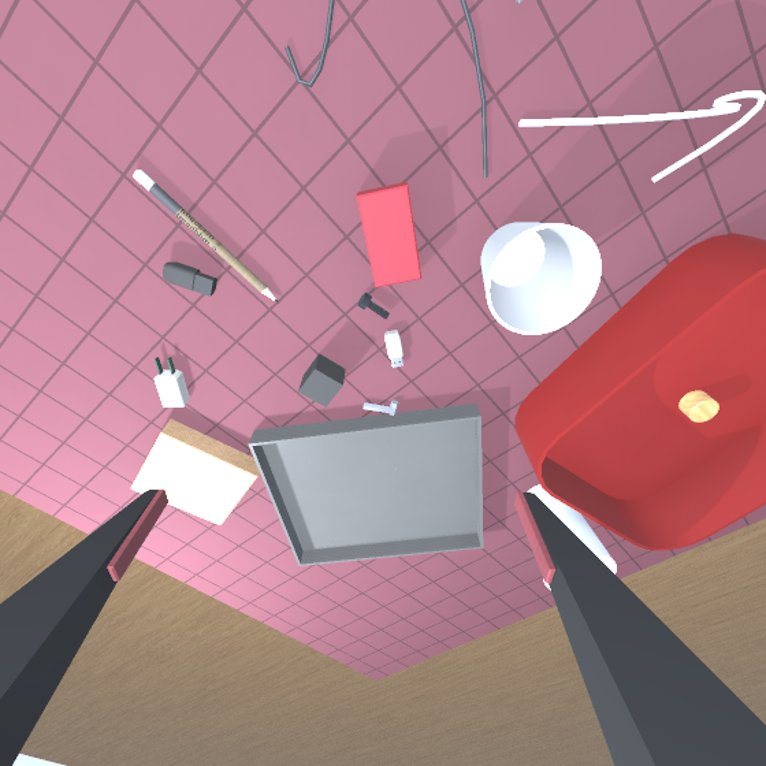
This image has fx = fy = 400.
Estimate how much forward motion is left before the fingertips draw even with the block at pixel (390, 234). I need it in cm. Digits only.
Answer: 26.0
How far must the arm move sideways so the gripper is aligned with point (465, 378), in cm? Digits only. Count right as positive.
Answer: +10.4
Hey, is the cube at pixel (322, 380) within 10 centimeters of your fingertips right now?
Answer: No.
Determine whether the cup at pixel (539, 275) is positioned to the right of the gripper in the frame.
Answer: Yes.
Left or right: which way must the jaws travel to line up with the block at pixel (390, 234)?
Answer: right
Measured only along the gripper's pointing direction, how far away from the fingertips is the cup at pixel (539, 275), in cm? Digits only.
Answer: 28.0
